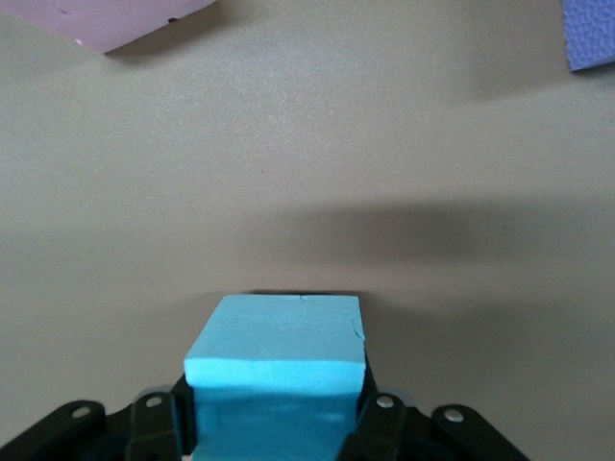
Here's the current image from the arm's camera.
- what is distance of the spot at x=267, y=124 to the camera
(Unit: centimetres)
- about 18.6 centimetres
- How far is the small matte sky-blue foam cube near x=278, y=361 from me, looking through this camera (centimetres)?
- about 12.1 centimetres
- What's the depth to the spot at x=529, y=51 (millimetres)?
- about 167 millimetres
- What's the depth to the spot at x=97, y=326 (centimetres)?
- about 21.6 centimetres
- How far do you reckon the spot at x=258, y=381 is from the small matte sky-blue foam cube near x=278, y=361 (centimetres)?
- about 1.0 centimetres
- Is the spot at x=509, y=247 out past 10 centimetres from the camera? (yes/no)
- yes
